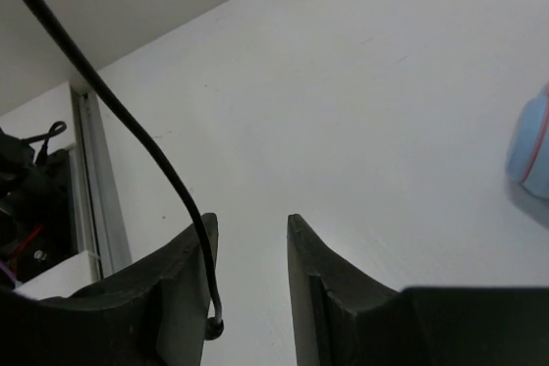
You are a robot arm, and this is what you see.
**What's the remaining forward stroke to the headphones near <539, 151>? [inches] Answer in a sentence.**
For the fingertips to be even with the headphones near <539, 151>, the arm must advance 4.0in.

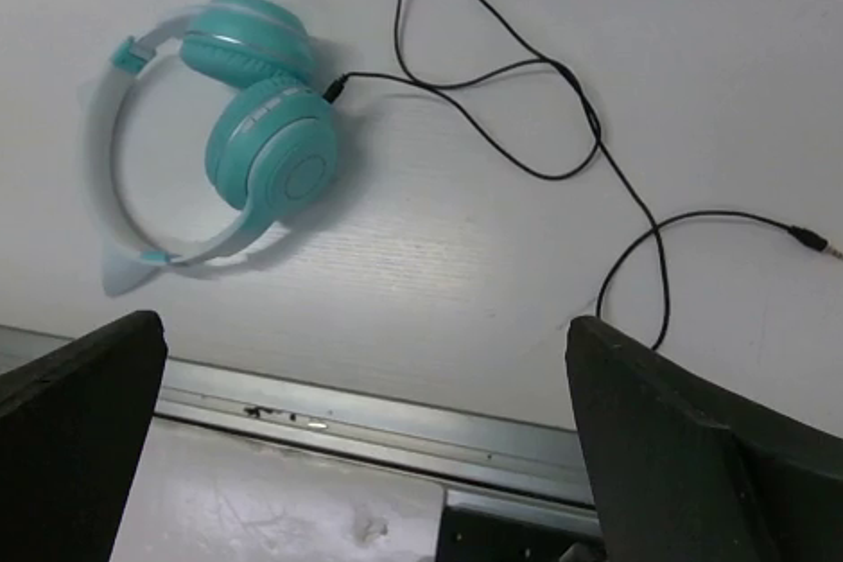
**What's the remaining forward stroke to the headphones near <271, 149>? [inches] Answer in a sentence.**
For the fingertips to be even with the headphones near <271, 149>, the arm must advance 8.9in.

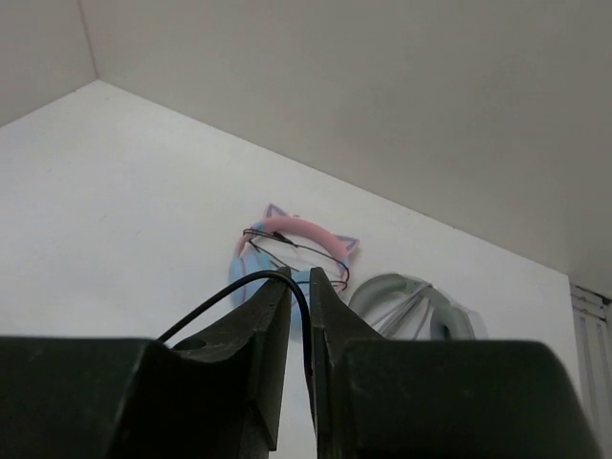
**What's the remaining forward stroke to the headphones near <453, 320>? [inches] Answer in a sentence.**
For the fingertips to be even with the headphones near <453, 320>, the arm must advance 5.8in.

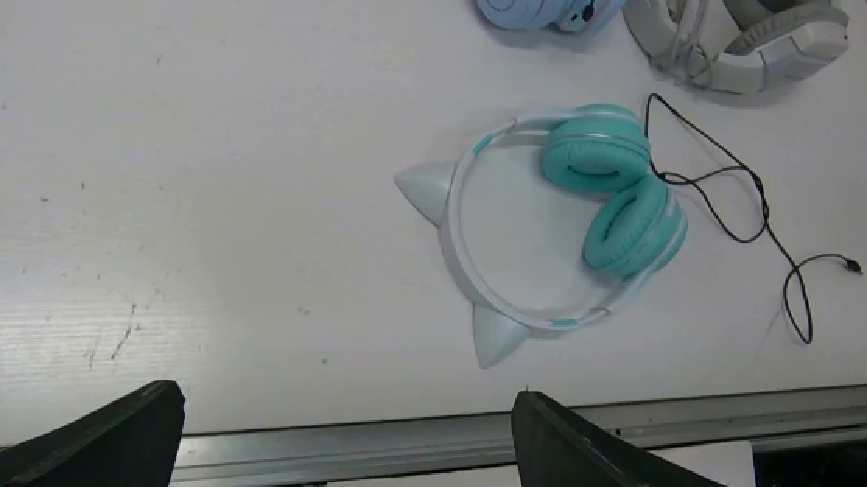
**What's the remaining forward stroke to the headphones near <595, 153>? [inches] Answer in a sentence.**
For the fingertips to be even with the headphones near <595, 153>, the arm must advance 12.9in.

